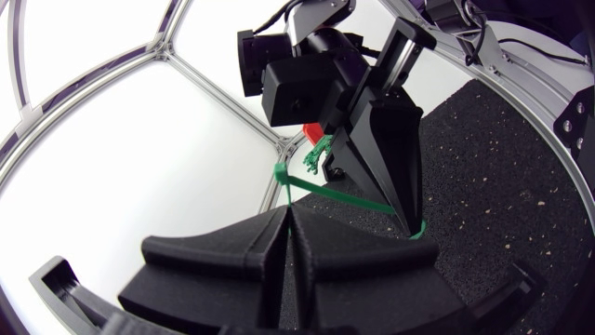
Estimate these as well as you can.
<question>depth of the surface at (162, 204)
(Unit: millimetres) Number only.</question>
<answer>500</answer>
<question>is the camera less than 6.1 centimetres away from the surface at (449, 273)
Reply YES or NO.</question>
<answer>NO</answer>
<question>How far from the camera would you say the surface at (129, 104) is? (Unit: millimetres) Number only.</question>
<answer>566</answer>
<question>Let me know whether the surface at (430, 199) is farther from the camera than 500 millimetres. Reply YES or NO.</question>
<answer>NO</answer>
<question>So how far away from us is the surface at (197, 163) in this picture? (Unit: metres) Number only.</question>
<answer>0.651</answer>
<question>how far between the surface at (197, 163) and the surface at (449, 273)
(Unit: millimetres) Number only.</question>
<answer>698</answer>
